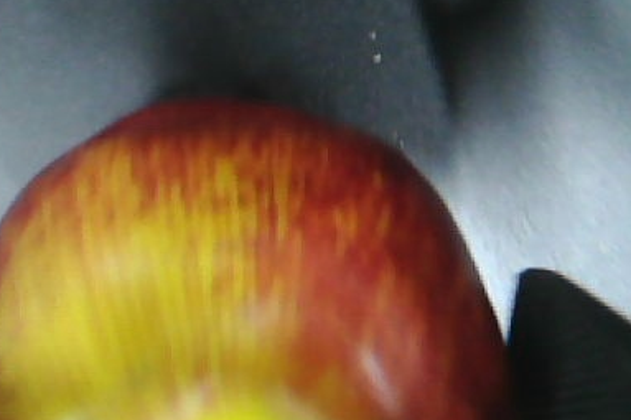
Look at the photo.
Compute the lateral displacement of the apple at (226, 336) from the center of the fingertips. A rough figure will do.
About 3 mm left, I think.
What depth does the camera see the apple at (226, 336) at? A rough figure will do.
86 mm or so.
